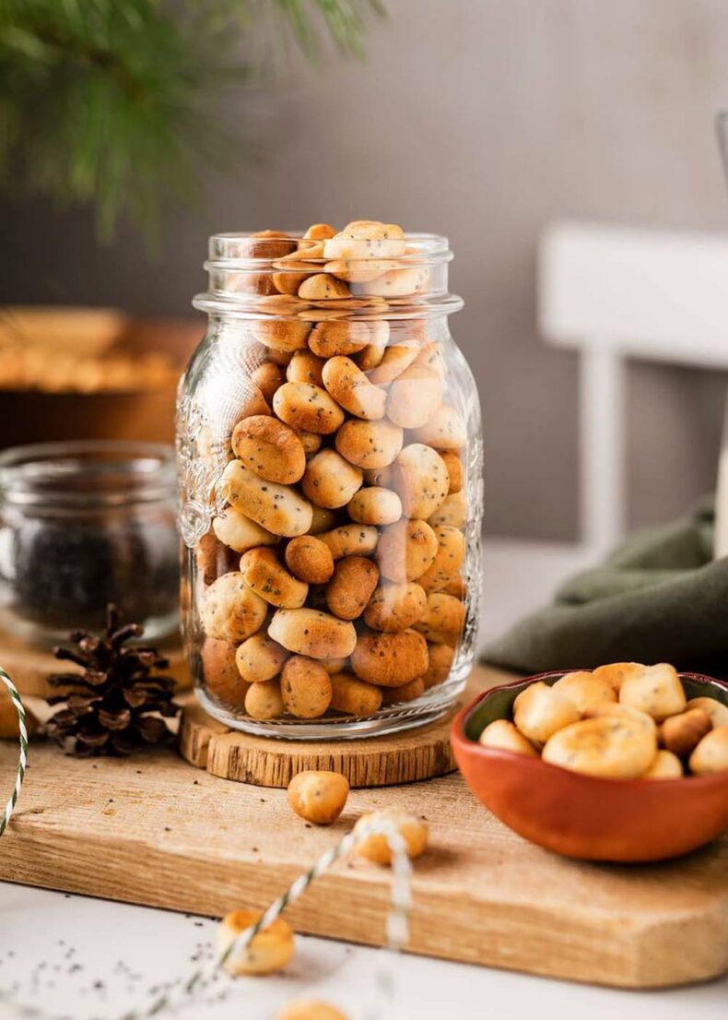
Query: I'm curious how long the glass mason jar at <328, 486> is. In millimeters, please. Answer in JSON.
Result: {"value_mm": 135}
Query: What is the true length of the wooden round coaster at <324, 753>, not its size in pixels? In millimeters, please. Answer in JSON.
Result: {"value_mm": 71}
Query: From the camera, how far is the glass mason jar at <328, 486>? In millimeters, please. Answer in JSON.
Result: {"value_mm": 516}
Query: At what distance from the camera does the pine cone at <111, 693> appear? In millimeters, please. Answer in JSON.
Result: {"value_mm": 567}
Query: gripper aperture needed for the pine cone at <111, 693>? In millimeters, please. Answer in JSON.
Result: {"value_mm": 38}
Query: Do you know how wide the glass mason jar at <328, 486> is? In millimeters, please. Answer in JSON.
Result: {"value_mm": 80}
